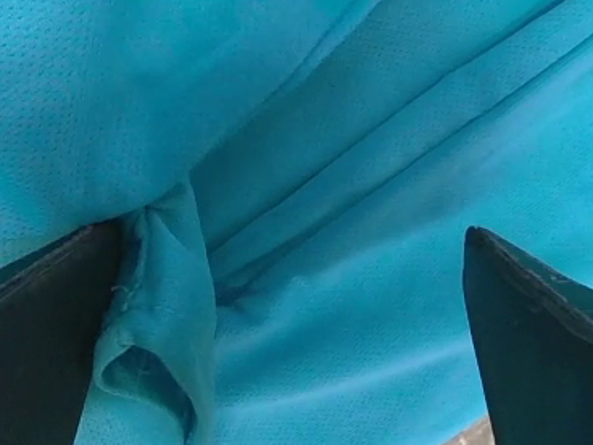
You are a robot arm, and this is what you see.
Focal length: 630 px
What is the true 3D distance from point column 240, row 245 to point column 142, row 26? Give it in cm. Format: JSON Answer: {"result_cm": 6.4}
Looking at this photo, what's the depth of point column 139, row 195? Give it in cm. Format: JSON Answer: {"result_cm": 14.1}
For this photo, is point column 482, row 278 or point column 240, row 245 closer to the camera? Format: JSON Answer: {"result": "point column 482, row 278"}
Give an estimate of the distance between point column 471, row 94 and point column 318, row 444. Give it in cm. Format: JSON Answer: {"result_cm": 11.5}
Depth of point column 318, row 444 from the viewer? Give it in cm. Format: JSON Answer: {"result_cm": 20.1}
